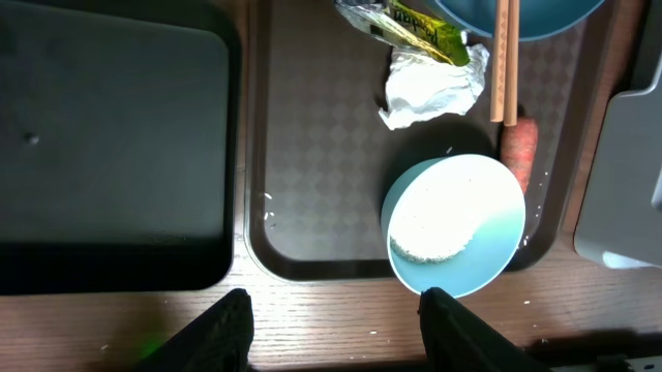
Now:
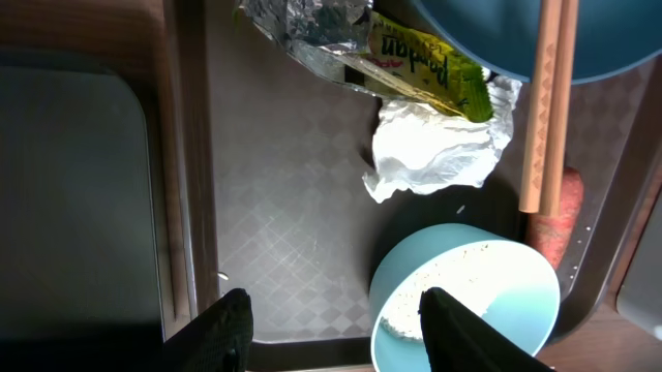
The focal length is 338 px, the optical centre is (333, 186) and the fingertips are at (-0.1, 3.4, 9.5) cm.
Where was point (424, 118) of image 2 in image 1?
[423, 65]
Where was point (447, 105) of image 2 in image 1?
[439, 52]
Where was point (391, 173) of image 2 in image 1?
[400, 107]
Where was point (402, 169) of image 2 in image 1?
[407, 107]
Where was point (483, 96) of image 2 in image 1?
[463, 51]
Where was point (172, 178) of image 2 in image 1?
[240, 115]
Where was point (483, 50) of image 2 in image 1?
[462, 18]
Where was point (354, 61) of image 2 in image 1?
[379, 16]
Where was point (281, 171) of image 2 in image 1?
[317, 109]
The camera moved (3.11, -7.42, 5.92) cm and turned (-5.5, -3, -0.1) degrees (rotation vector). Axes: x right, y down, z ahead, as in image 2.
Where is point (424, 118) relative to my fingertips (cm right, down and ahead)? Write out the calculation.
Match in image 1: (423, 65)
Lens distortion: small
With the camera's turn undone = (423, 65) rotated by (5.5, 3, 0.1) degrees = (447, 25)
Disparity in y = 25 - 118 = -93 px
Pixels from centre = 25 - 186 = -161 px
Depth = (focal length * move down - pixels from centre * move ahead) / disparity = (338 * (-7.42) - (-161) * 5.92) / (-93) = (-2507.96 - (-953.12)) / (-93) = -1554.84 / (-93) = 16.7 cm
Right of the camera = (x - centre x) * depth / focal length = (424 - 333) * 16.7 / 338 = 4.5 cm
Down from the camera = (y - centre y) * depth / focal length = (118 - 186) * 16.7 / 338 = -3.4 cm
Offset = (right, down, depth) - fingertips = (4.5, -3.4, 16.7) - (-0.1, 3.4, 9.5) = (4.6, -6.8, 7.2) cm
Would closing now pinch that exact spot? no
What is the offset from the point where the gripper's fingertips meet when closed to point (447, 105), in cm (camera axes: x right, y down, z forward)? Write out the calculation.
Match in image 1: (439, 52)
Lens distortion: small
With the camera's turn undone = (439, 52) rotated by (5.5, 3, 0.1) degrees = (464, 10)
Disparity in y = 10 - 105 = -95 px
Pixels from centre = 10 - 186 = -176 px
Depth = (focal length * move down - pixels from centre * move ahead) / disparity = (338 * (-7.42) - (-176) * 5.92) / (-95) = (-2507.96 - (-1041.92)) / (-95) = -1466.04 / (-95) = 15.4 cm
Right of the camera = (x - centre x) * depth / focal length = (447 - 333) * 15.4 / 338 = 5.2 cm
Down from the camera = (y - centre y) * depth / focal length = (105 - 186) * 15.4 / 338 = -3.7 cm
Offset = (right, down, depth) - fingertips = (5.2, -3.7, 15.4) - (-0.1, 3.4, 9.5) = (5.3, -7.1, 5.9) cm
Would closing now pinch that exact spot? no
